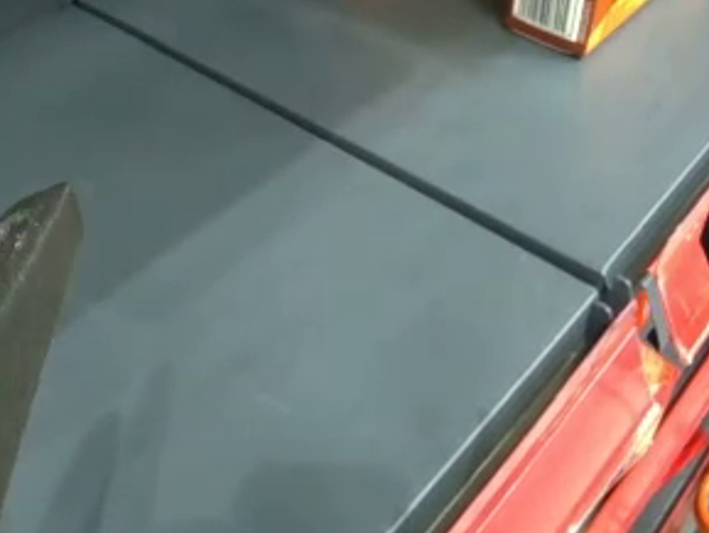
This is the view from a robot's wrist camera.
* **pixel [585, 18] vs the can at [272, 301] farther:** No can in view
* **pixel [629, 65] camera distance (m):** 0.354
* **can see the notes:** No
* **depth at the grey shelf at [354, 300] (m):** 0.271
